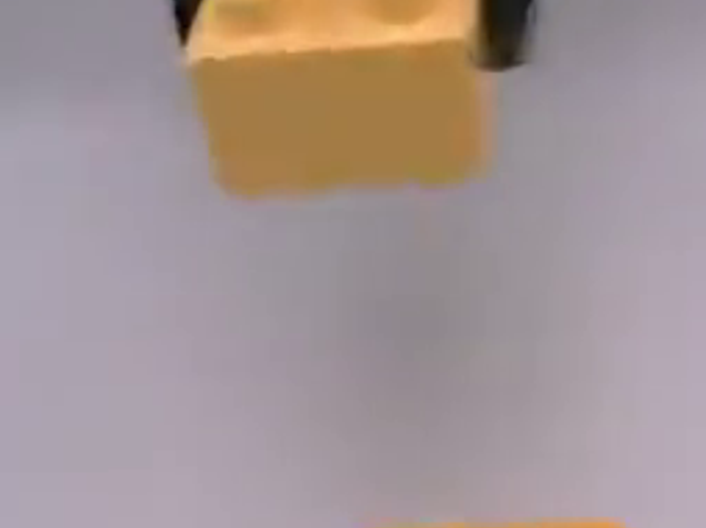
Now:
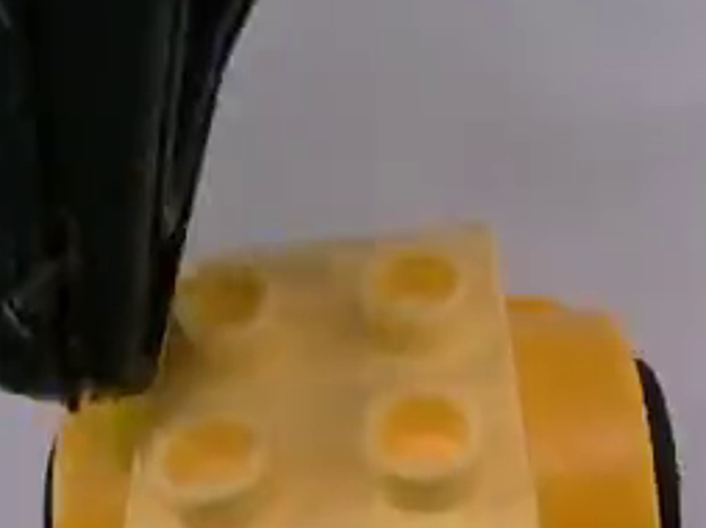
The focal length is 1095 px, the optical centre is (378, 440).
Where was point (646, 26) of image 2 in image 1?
[632, 246]
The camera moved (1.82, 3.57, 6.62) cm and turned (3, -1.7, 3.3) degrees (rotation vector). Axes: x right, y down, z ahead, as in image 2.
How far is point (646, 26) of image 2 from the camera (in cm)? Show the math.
Same point in image 1: (632, 246)
Lens distortion: small
Without the rotation = (632, 246) rotated by (-3, 1.7, -3.3) degrees = (654, 288)
Disparity in y = 288 - 26 = 262 px
Pixels from centre = 288 - 440 = -152 px
Depth = (focal length * move down - pixels from centre * move ahead) / disparity = (1095 * 3.57 - (-152) * 6.62) / 262 = (3909.15 - (-1006.24)) / 262 = 4915.39 / 262 = 18.8 cm
